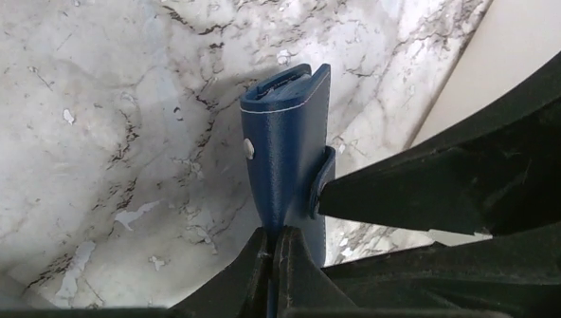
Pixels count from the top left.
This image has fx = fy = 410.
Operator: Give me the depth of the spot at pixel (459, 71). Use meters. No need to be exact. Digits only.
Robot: 0.32
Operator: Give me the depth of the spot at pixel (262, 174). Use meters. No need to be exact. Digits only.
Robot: 0.13
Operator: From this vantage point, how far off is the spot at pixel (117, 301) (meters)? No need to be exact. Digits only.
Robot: 0.16
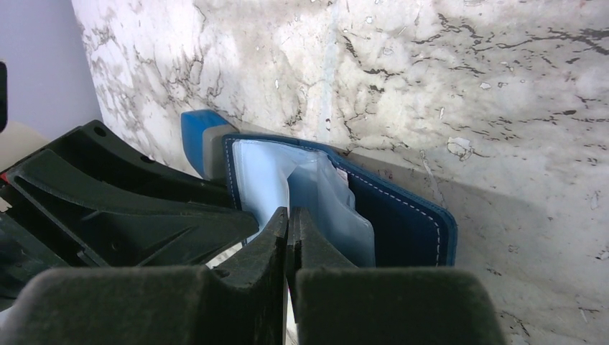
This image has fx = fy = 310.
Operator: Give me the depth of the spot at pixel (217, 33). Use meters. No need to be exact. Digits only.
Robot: 0.19
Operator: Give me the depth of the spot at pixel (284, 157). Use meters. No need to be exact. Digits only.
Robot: 0.17
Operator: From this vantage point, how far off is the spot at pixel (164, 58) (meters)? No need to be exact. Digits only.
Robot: 0.27
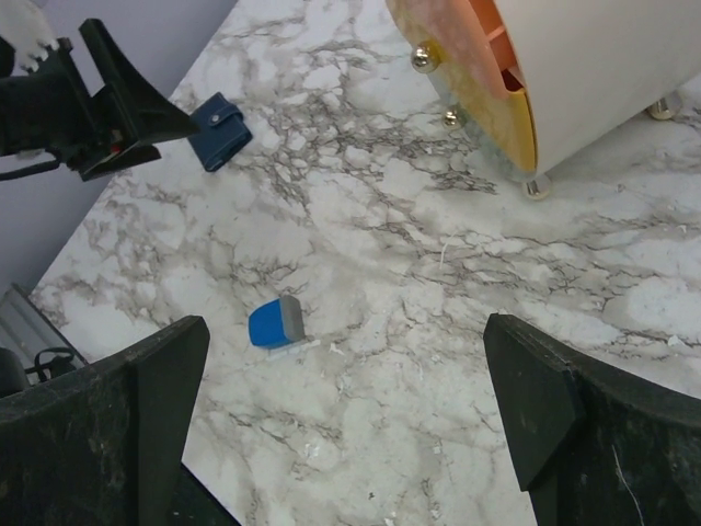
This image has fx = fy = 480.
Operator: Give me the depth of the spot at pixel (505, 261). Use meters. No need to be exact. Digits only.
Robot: 0.41
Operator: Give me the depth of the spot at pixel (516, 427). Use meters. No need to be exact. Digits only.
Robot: 0.12
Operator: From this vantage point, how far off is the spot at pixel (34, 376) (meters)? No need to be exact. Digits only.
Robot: 0.59
